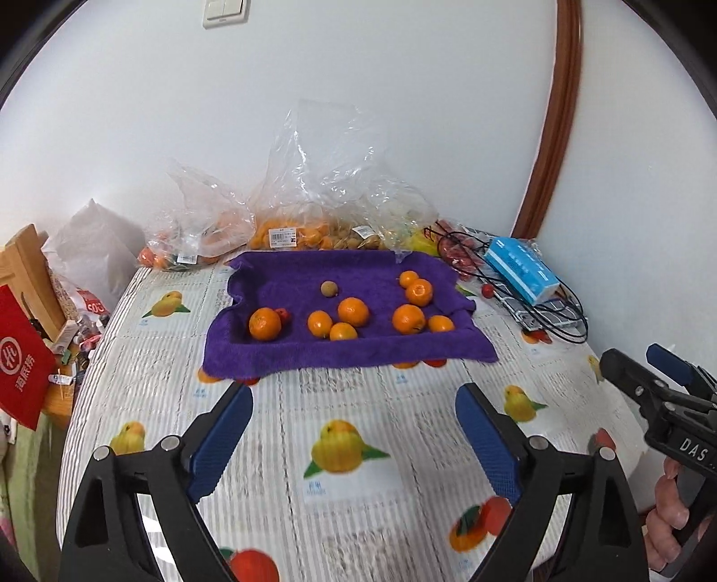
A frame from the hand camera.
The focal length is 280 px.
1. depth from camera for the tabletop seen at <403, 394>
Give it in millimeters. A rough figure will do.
The depth of the tabletop seen at <403, 394> is 314 mm.
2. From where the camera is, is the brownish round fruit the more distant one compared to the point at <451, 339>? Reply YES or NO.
YES.
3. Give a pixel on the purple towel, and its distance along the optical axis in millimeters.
<314, 354>, 313 mm
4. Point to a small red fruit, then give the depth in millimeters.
<283, 315>, 358 mm
